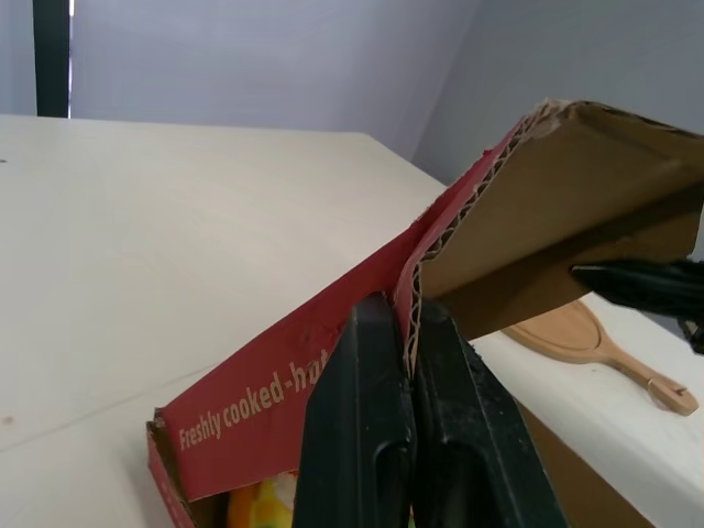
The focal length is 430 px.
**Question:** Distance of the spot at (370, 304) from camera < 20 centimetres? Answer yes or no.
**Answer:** Yes.

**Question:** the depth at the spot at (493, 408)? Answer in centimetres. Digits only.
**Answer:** 6.2

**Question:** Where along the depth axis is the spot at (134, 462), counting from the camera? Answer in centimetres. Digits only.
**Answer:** 23.3

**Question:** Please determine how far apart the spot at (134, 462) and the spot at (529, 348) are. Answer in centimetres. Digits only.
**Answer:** 41.0

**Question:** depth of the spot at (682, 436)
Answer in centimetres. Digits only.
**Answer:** 45.7

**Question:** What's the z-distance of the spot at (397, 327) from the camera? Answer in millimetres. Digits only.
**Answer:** 74

